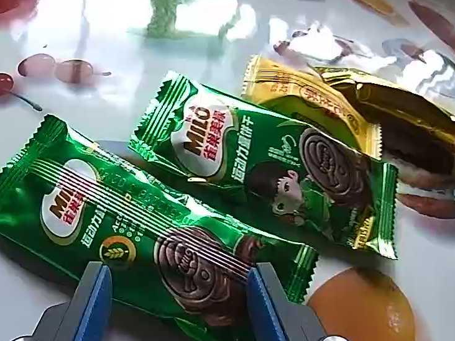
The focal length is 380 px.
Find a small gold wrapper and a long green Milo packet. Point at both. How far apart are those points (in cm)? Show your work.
Small gold wrapper: pixel (273, 86), depth ≈ 18.3 cm
Long green Milo packet: pixel (66, 198), depth ≈ 13.4 cm
Difference across the image ≈ 10.3 cm
Depth difference = 18.3 - 13.4 = 4.9 cm
Distance = √(difference across the image² + depth difference²) = √(10.3² + 4.9²) = 11.4 cm
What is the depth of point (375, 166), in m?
0.170
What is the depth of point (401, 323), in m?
0.144
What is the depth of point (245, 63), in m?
0.211
